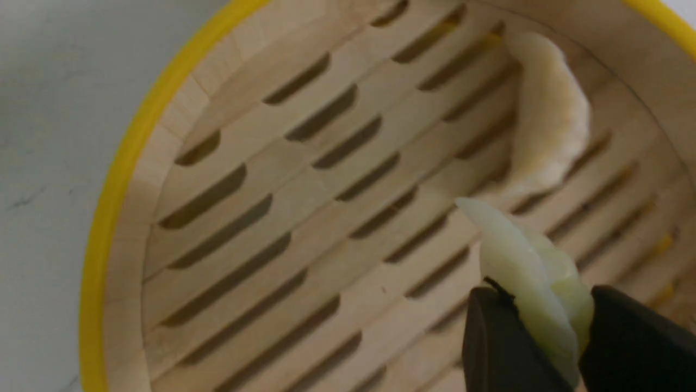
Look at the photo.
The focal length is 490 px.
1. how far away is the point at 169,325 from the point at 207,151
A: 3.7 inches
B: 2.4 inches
B
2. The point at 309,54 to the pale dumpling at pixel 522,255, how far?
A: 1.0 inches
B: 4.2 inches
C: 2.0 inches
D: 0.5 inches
B
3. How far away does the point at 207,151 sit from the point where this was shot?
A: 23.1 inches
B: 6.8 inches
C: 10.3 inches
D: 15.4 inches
B
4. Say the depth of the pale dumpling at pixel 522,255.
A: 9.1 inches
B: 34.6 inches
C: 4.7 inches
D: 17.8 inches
C
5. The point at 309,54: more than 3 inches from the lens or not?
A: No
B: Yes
B
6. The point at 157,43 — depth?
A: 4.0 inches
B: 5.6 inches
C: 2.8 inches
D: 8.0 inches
D
